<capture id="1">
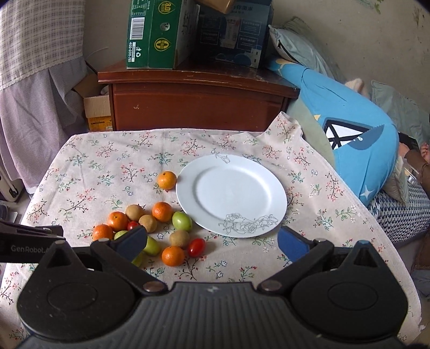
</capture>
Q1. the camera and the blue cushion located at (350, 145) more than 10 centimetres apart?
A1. yes

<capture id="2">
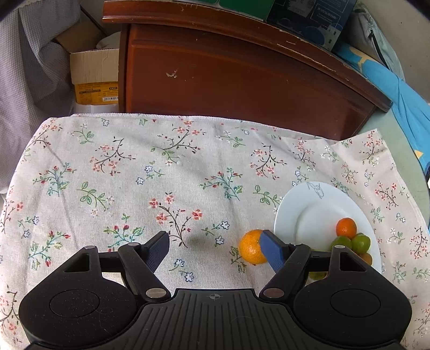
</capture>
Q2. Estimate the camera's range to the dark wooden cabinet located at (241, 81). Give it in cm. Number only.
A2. 24

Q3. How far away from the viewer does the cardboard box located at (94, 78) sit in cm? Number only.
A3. 30

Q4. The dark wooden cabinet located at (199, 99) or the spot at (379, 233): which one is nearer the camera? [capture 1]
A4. spot at (379, 233)

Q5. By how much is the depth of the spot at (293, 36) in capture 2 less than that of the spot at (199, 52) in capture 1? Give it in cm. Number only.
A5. 42

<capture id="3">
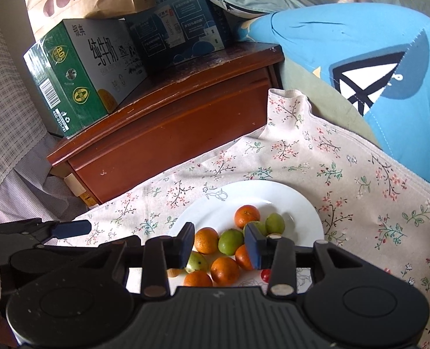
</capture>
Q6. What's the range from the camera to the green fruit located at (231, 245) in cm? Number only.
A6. 24

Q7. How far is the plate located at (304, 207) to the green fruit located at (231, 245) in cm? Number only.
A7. 10

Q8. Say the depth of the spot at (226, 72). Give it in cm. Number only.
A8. 32

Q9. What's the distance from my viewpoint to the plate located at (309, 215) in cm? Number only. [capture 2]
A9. 23

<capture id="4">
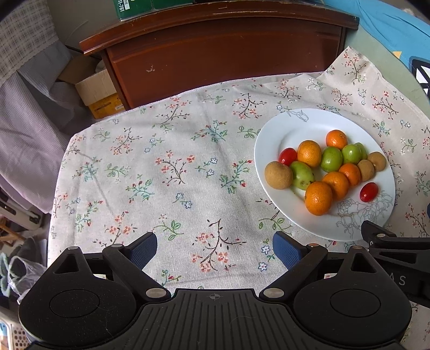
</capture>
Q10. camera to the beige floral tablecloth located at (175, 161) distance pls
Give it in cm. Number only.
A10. 26

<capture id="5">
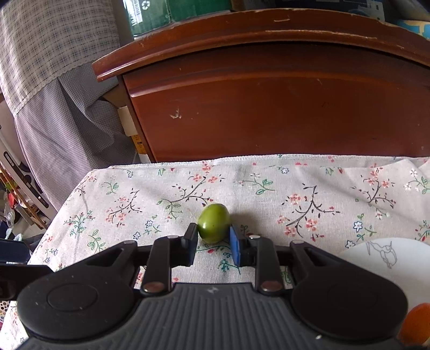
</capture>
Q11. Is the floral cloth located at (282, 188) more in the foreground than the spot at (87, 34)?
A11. yes

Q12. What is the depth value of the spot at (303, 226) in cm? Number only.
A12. 16

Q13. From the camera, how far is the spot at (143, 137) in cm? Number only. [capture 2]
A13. 24

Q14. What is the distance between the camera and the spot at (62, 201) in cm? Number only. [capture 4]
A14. 24

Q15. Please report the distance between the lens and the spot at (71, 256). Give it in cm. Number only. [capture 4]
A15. 7

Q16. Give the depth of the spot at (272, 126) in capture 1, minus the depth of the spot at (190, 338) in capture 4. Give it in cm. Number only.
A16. 45

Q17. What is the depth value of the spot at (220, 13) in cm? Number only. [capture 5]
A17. 12

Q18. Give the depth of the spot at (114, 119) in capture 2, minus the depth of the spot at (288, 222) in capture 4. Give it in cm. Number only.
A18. 4

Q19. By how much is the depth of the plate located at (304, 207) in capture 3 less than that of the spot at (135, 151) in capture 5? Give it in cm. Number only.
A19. 23

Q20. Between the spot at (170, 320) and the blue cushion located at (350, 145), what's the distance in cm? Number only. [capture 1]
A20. 36

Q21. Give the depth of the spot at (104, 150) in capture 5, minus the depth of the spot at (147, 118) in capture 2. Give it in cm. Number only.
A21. 17

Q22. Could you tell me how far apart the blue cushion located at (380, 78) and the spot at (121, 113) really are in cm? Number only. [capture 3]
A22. 36

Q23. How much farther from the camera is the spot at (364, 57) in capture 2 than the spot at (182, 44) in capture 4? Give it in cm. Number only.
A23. 5

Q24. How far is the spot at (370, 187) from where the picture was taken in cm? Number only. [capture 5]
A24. 16

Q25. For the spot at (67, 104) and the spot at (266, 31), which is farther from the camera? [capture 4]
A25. spot at (67, 104)

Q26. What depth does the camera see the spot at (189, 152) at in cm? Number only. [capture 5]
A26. 25

